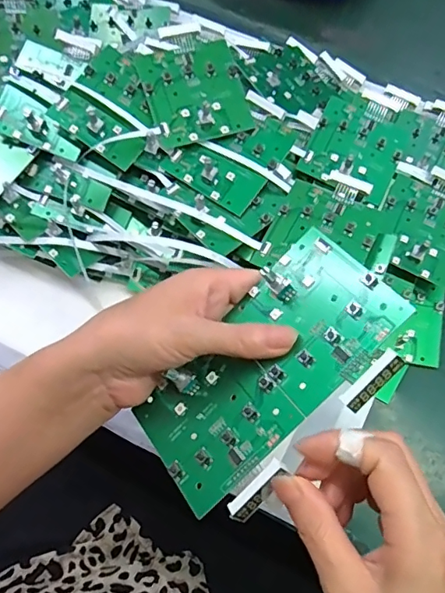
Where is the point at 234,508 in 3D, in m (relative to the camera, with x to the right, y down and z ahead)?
(0.006, 0.103, 0.229)

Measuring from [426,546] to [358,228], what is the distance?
0.776ft

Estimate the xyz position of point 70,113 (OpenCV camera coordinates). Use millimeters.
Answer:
(-115, -138, 400)

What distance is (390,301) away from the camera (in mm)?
244

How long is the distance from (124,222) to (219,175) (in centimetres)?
9.1

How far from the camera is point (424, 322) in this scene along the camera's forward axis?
399 mm

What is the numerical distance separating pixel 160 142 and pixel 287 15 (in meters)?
0.257

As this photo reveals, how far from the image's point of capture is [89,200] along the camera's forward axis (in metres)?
0.409

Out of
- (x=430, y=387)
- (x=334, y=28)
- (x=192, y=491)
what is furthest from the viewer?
(x=334, y=28)

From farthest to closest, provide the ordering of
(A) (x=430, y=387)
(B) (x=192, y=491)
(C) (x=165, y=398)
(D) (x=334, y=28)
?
(D) (x=334, y=28) > (A) (x=430, y=387) > (C) (x=165, y=398) > (B) (x=192, y=491)

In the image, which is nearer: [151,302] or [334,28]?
[151,302]

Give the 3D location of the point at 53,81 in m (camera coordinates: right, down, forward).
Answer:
(-0.135, -0.170, 0.423)

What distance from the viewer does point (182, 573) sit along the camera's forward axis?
1.319ft

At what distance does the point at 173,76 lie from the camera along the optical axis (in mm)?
407

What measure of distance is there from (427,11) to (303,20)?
14.0cm

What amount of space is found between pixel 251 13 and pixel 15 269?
369 millimetres

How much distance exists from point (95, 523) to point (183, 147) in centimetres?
32.6

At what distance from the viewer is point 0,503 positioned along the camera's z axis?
0.297 metres

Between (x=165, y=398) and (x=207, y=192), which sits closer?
(x=165, y=398)

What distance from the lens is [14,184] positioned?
41.0cm

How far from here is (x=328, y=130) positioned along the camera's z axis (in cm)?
42.8

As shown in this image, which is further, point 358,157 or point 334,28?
point 334,28

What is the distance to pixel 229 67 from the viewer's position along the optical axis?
1.361 feet
